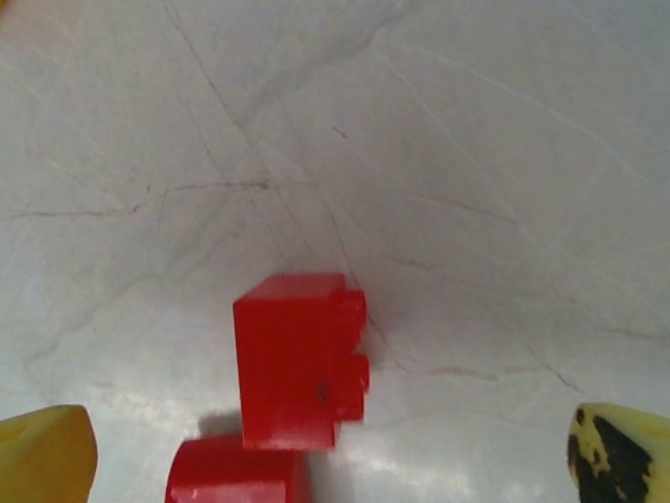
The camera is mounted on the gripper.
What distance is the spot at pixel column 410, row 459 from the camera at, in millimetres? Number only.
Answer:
140
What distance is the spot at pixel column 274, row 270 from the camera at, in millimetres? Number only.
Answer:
139
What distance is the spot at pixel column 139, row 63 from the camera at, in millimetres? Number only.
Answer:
136
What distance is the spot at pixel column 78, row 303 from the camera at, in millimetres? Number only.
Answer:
148
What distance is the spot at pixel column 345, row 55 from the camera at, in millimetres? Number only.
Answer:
129
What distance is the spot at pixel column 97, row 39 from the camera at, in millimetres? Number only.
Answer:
137
